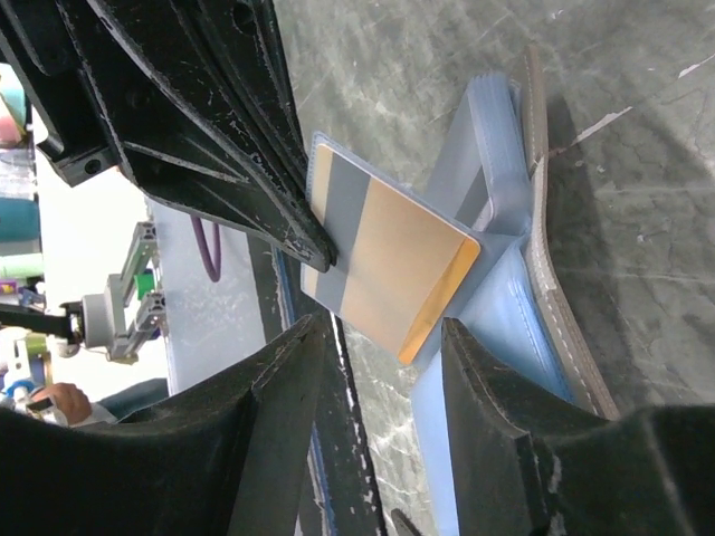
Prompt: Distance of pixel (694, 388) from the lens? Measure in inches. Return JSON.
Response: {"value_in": 5.6}

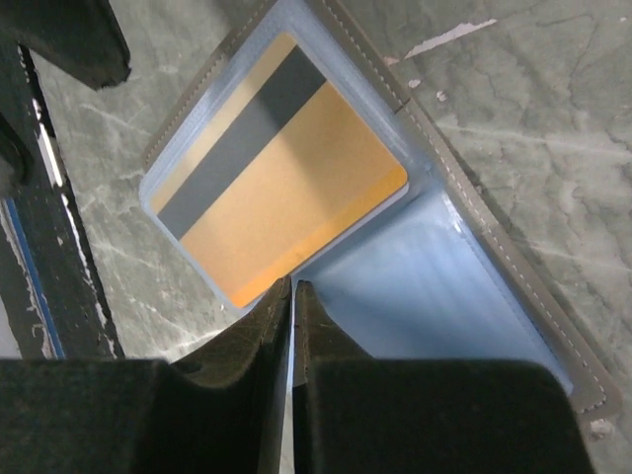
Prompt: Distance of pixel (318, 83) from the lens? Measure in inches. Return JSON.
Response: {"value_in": 4.7}

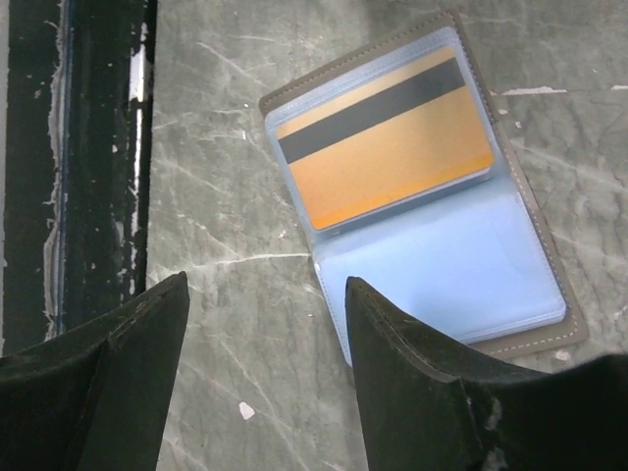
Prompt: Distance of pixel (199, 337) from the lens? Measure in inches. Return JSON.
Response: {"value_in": 9.8}

